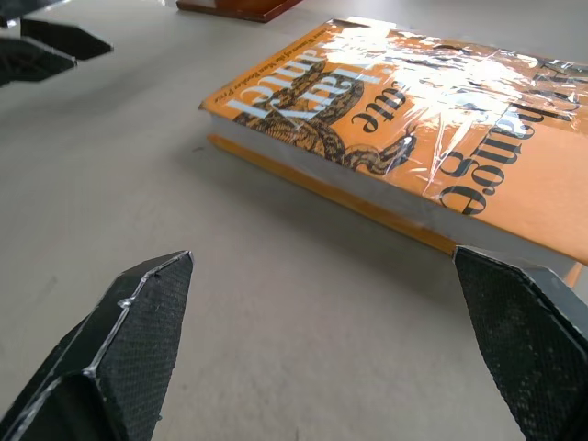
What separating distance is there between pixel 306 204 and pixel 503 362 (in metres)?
0.14

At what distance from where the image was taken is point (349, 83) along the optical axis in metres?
0.22

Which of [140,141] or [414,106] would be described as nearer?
[414,106]

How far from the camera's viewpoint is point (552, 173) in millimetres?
153

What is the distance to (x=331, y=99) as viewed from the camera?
0.21 meters

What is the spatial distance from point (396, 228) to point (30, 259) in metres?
0.21

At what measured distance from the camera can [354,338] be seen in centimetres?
15.0

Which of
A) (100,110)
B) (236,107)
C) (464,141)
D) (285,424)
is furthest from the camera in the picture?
(100,110)

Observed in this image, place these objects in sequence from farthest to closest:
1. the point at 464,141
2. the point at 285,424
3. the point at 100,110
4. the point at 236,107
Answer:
the point at 100,110 → the point at 236,107 → the point at 464,141 → the point at 285,424

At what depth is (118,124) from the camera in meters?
0.29

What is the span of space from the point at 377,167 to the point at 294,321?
0.08 m

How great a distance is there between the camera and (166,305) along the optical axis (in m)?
0.08

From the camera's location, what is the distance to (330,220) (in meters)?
0.19

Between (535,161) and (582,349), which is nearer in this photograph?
(582,349)

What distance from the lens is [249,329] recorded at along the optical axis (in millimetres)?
161

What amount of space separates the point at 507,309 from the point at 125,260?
18.2 centimetres

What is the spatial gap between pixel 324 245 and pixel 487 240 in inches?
2.85

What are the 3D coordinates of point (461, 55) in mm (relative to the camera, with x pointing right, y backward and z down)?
(108, -223, -103)

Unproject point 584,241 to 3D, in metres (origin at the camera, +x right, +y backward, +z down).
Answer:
(0.108, -0.130, 0.008)

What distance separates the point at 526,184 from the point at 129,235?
0.20 metres

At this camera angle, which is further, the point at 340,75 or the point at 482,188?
the point at 340,75

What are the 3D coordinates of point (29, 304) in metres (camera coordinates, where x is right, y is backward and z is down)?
(-0.136, -0.189, 0.044)

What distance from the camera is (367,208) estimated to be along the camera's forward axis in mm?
180
